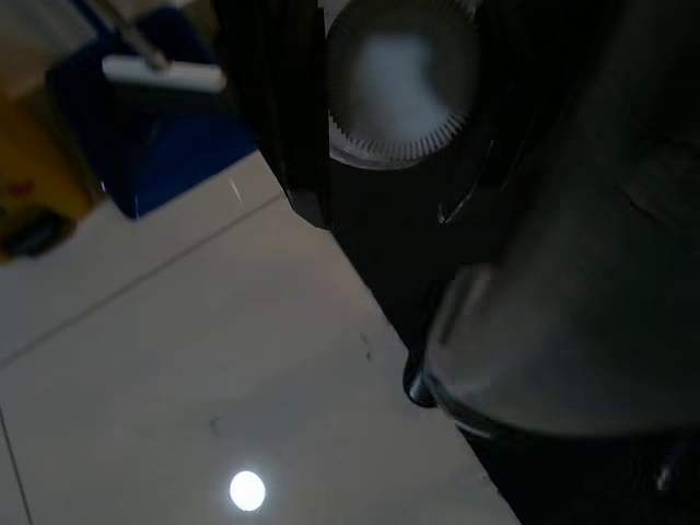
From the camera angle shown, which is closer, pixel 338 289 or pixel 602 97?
pixel 602 97

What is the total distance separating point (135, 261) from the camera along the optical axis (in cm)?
68.6

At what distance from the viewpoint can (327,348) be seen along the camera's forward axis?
0.616 metres

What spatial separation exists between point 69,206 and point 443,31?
30.40 inches

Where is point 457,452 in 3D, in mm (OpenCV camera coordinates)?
(140, 238, 564)

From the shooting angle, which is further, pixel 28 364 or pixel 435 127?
pixel 28 364

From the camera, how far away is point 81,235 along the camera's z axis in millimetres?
712

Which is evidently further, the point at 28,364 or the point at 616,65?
the point at 28,364

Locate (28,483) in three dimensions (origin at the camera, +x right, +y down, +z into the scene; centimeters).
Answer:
(-45.3, 30.1, 60.5)

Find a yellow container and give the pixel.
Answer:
(33, 186)

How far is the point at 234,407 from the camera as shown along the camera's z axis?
60.7cm

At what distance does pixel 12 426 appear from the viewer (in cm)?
63.2

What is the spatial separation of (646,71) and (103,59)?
799 mm

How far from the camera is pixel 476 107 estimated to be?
8.6 cm

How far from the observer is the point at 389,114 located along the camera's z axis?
0.086 metres

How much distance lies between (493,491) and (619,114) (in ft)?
1.829

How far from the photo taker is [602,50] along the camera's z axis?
111 millimetres

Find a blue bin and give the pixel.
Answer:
(165, 143)

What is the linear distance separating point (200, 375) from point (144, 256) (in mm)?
215
